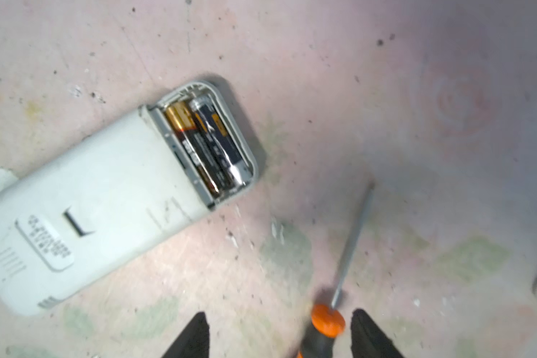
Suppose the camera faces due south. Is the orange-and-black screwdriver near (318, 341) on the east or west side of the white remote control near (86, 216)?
West.
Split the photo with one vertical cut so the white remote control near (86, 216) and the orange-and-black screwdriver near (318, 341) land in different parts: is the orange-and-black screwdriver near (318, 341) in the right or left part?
Right.
